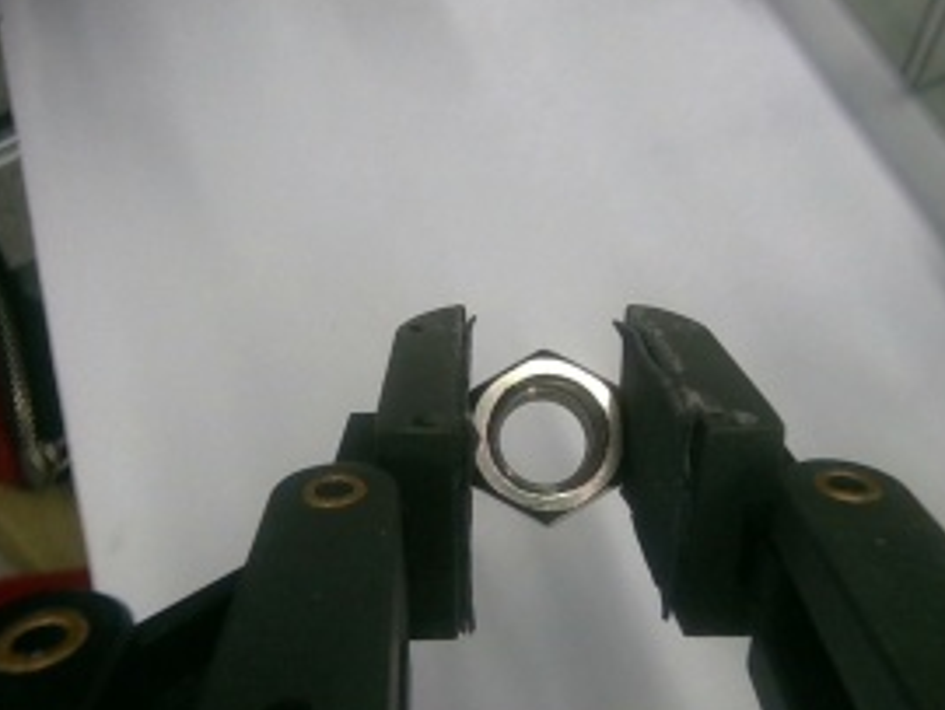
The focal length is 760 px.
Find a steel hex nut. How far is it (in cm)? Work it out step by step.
Position in the image: (540, 379)
Opposite edges: (547, 355), (547, 522)
Size in pixels = 522 − 355 = 167 px
True size ≈ 2.0 cm
Depth = focal length × true size ÷ size in pixels = 760 × 2.0 ÷ 167 = 9.1 cm
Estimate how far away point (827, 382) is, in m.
0.150
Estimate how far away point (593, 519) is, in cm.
14.9
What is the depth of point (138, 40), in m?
0.219
